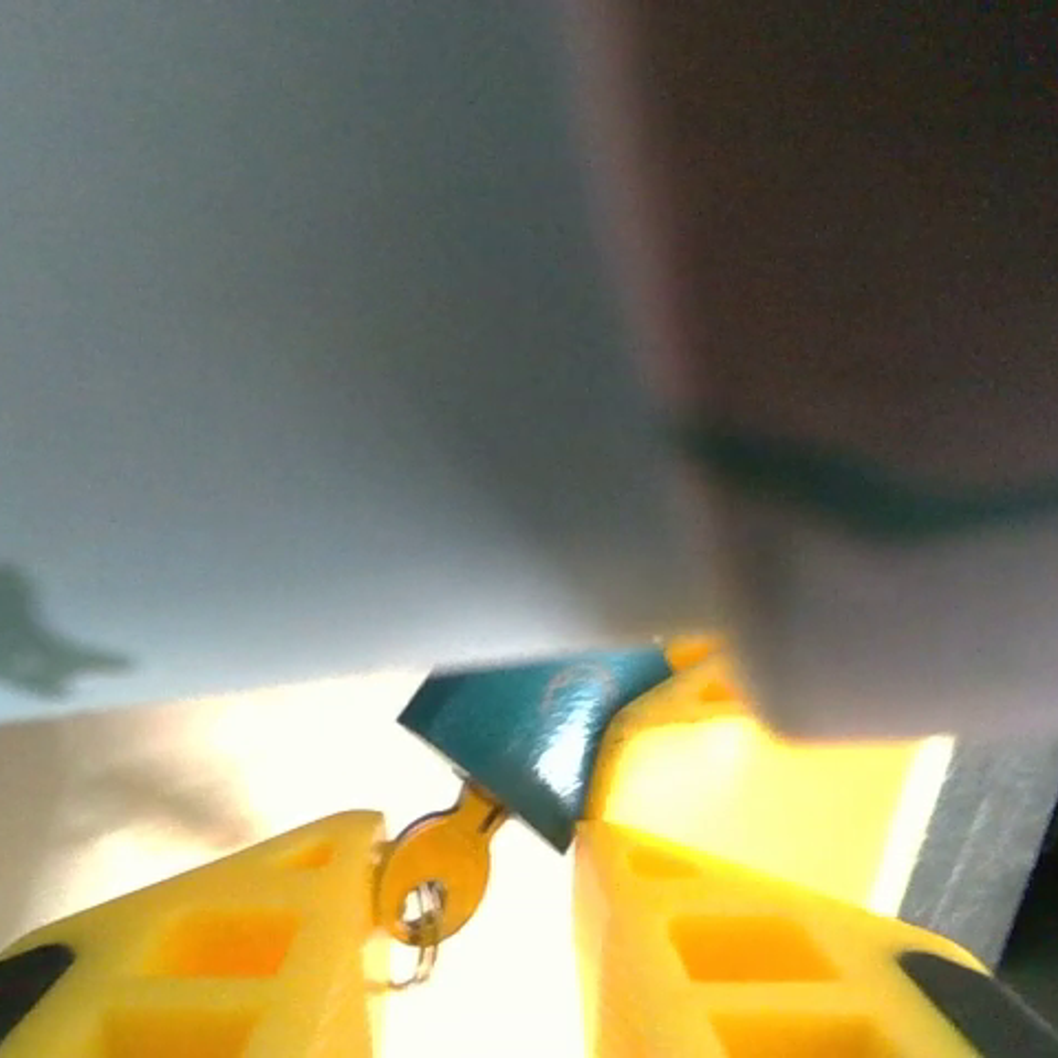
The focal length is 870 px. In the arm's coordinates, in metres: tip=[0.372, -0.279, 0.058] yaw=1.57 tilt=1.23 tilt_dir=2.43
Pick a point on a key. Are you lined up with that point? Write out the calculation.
Key: pixel (435, 876)
Where the gripper would land if lowered vertically: (488, 852)
Gap right in the picture ≈ -0.009 m
Gap up in the picture ≈ -0.002 m
Picture right, in the arm's axes = (cos(yaw), sin(yaw)) = (cos(1.57), sin(1.57)) = (0.001, 1.000)
Picture up, in the arm's axes = (-sin(yaw), cos(yaw)) = (-1.000, 0.001)
Move = gap right × picture right + gap up × picture up = -0.009 × (0.001, 1.000) + (-0.002) × (-1.000, 0.001) = (0.002, -0.009) m
Target = tip + move = (0.372, -0.279) + (0.002, -0.009) = (0.374, -0.288) m
Length of the move = √(0.002² + (-0.009)²) = 0.009 m
Lined up (within 0.02 m)? 0.009 < 0.02, so yes
